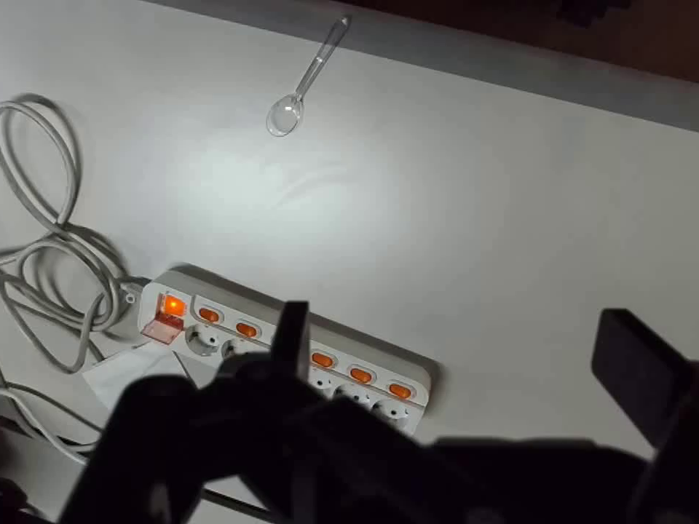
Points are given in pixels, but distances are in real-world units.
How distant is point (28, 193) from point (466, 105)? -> 0.474m.
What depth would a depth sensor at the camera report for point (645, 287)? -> 0.478m.
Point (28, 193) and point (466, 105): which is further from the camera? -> Point (28, 193).
